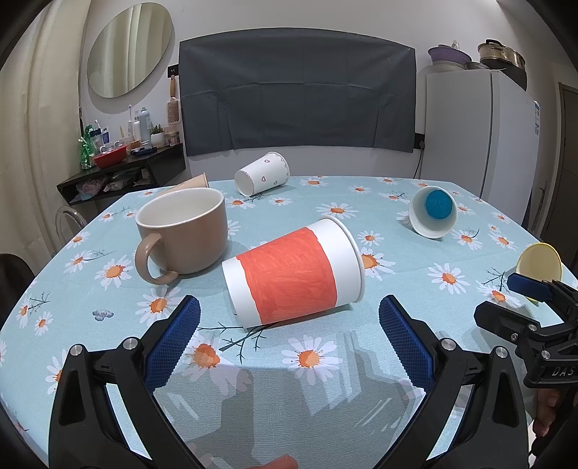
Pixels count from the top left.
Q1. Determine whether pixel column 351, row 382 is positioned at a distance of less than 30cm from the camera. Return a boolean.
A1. True

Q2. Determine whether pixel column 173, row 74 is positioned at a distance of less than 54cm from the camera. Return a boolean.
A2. False

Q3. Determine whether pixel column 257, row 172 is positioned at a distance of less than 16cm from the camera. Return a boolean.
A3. False

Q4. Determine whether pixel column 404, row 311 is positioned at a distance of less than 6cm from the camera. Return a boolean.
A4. False

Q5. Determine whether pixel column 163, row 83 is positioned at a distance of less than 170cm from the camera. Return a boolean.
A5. True

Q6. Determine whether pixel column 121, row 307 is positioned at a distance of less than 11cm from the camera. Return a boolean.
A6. False

